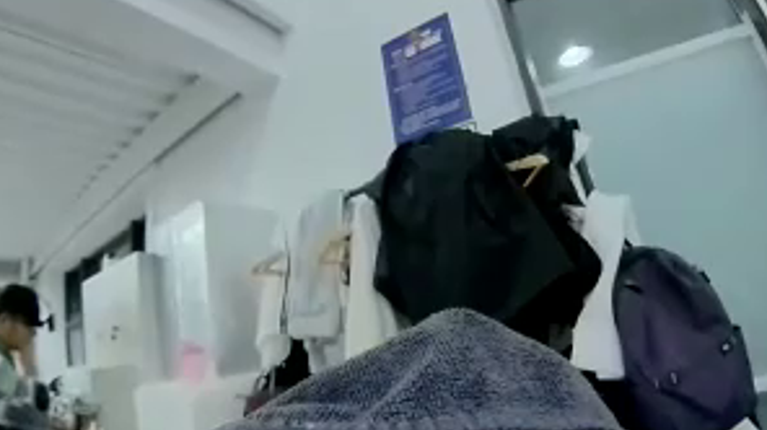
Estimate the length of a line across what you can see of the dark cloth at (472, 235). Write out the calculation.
Real span ≈ 42.7 cm
Endpoints: (382, 235), (579, 235)
Span in pixels = 579 − 382 = 197 px
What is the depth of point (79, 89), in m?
1.82
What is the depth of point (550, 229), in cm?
69.6
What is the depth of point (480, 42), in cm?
124.3
